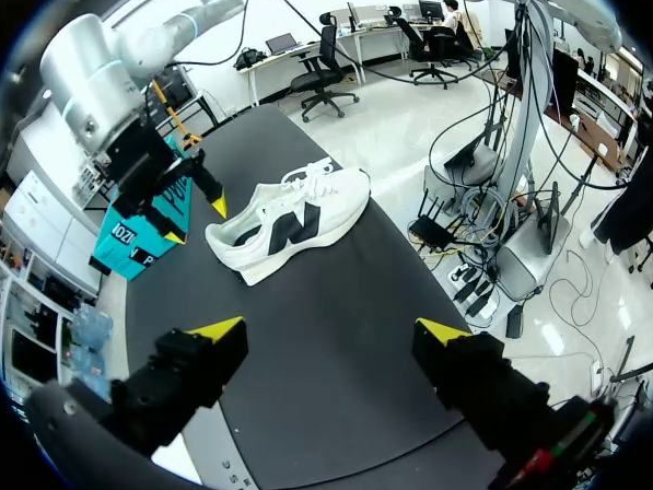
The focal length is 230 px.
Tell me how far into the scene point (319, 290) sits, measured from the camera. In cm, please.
35.2 cm
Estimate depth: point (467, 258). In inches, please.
36.1 in
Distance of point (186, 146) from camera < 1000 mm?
no
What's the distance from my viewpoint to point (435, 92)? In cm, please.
202.8 cm
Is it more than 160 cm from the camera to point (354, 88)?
yes
